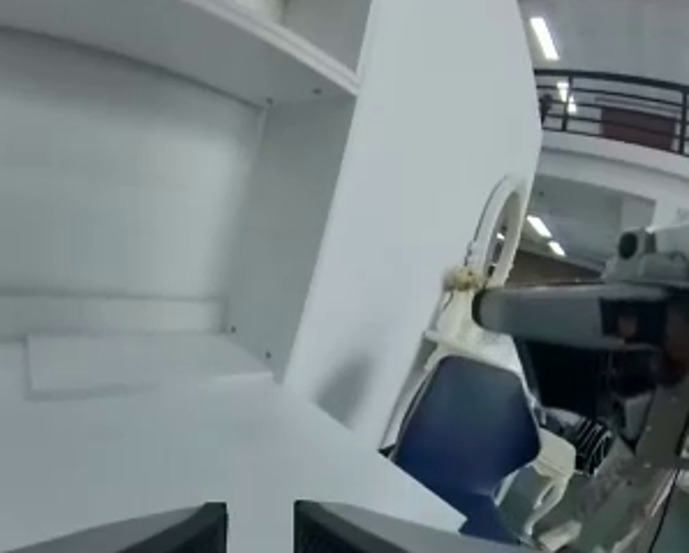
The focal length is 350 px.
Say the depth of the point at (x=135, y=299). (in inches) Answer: About 22 inches.
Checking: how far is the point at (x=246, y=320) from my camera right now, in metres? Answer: About 0.69 metres.
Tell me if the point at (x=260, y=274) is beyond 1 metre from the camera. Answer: No.
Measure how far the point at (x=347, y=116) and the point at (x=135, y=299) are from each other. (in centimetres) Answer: About 50 centimetres.
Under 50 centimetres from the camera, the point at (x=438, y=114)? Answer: No.
